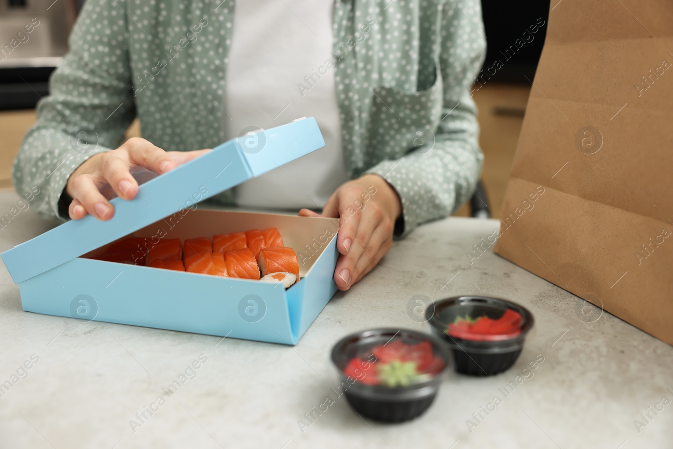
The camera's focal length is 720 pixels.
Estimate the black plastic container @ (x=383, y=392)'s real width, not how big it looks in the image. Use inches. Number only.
2.6
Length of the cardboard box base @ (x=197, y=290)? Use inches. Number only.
9.2
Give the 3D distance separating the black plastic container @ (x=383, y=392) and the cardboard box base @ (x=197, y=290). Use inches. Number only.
6.8
